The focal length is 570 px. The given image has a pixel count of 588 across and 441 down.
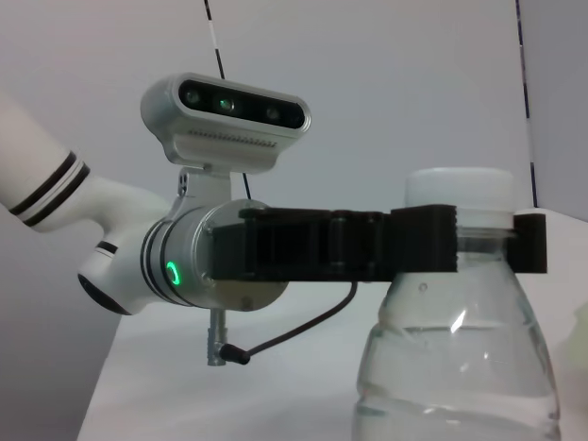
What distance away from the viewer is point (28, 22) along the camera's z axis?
0.684m

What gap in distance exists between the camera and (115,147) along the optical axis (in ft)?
2.408

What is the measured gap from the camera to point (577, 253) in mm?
638

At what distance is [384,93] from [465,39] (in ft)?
0.413

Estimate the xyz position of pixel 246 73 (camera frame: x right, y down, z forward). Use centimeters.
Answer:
(-6.0, -18.7, 73.0)

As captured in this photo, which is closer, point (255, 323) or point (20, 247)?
point (255, 323)

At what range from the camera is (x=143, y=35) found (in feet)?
2.309

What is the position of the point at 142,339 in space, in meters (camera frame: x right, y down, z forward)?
(-0.167, 0.131, 0.635)

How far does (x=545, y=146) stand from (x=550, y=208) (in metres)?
0.087

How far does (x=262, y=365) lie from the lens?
52.2 centimetres

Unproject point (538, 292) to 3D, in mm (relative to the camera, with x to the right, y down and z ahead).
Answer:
(241, 71, 564)

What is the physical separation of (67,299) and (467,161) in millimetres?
574

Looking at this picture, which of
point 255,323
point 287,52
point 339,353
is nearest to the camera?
point 339,353

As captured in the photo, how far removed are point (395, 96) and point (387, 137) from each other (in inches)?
2.13

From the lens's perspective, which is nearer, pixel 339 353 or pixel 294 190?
pixel 339 353

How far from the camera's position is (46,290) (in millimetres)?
762

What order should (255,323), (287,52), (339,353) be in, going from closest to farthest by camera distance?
1. (339,353)
2. (255,323)
3. (287,52)

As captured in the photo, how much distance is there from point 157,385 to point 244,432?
0.131 metres

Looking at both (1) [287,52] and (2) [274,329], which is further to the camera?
(1) [287,52]

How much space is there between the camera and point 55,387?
0.797 m

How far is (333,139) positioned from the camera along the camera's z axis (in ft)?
2.512

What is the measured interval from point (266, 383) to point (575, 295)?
0.993 feet

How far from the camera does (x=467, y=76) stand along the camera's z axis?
764 millimetres
